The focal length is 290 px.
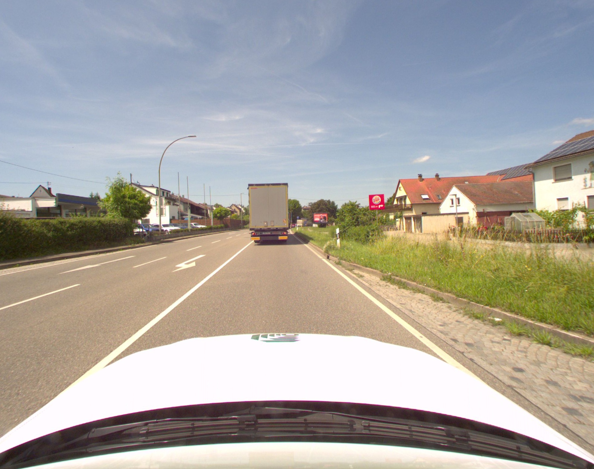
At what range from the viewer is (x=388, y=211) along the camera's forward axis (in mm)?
57965

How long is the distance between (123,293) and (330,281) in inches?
190

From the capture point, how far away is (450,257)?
858 cm

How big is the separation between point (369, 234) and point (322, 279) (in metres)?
10.6

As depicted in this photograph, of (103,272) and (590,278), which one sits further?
(103,272)

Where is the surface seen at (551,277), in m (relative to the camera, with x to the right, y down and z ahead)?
(4.39, 0.73, 5.59)

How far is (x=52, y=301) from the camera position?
5.54 meters

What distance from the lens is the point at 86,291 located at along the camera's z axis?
6.35m

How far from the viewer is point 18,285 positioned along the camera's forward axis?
7194 millimetres

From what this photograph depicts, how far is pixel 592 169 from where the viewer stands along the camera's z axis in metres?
24.8

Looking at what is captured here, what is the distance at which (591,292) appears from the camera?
4.77 metres

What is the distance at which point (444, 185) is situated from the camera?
55121mm

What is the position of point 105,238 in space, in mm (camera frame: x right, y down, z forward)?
(-12451, 273, 17869)

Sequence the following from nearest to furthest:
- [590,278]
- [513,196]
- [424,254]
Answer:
[590,278] < [424,254] < [513,196]

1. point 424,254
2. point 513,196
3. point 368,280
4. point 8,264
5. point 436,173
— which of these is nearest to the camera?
point 368,280

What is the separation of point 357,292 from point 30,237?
594 inches

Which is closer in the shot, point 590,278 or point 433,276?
point 590,278

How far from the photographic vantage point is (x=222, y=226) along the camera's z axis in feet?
164

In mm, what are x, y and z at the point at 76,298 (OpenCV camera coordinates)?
(-4608, 1325, 5760)

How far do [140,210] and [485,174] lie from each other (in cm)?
5952

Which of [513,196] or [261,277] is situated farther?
[513,196]

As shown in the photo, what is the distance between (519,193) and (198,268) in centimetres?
4419

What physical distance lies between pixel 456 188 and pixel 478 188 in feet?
7.92
